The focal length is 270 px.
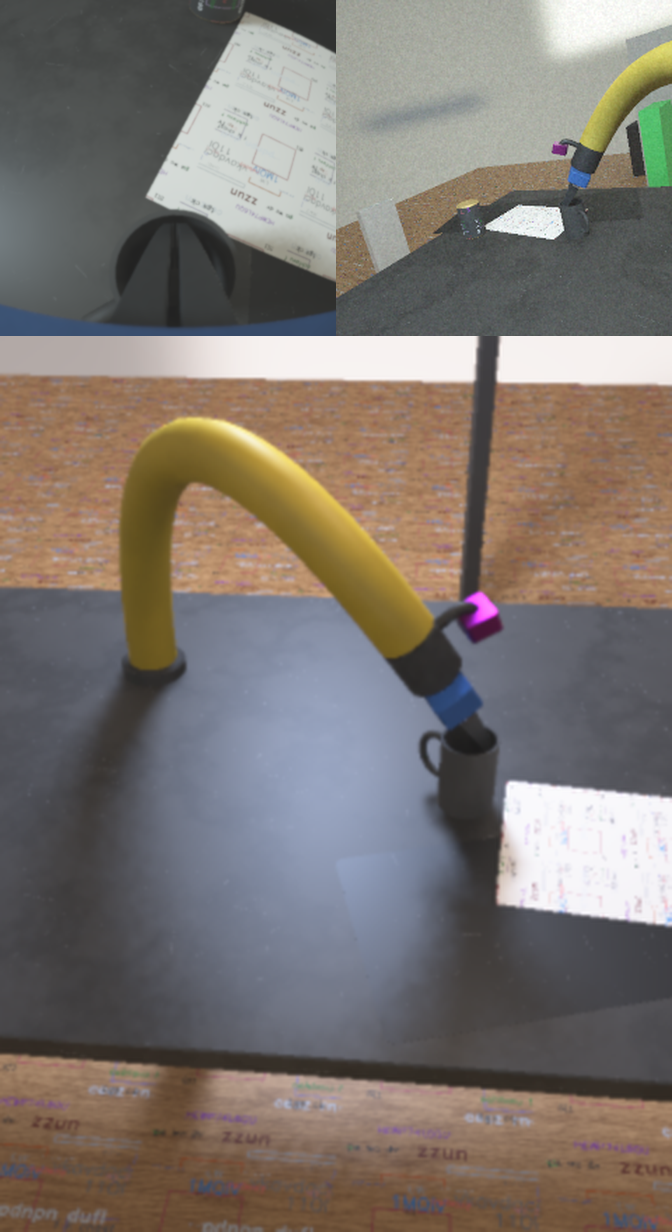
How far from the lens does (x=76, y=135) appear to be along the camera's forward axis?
251 millimetres

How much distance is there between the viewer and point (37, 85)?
27.4 centimetres

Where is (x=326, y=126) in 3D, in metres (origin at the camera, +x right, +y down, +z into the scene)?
(0.178, -0.046, 0.263)

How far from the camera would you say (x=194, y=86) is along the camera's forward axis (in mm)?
275

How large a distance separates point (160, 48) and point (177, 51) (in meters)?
0.021

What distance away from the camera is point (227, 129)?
0.842 feet

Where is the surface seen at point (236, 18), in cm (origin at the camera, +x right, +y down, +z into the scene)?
(9.3, -20.0, 31.4)

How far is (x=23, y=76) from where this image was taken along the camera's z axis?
279 millimetres

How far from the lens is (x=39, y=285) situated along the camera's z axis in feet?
0.656

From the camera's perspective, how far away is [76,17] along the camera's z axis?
0.317 m

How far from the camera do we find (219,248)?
0.150 meters

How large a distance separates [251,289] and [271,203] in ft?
0.261

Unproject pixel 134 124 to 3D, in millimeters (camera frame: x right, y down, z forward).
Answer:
(-32, -42, 257)

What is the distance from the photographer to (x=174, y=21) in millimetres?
314
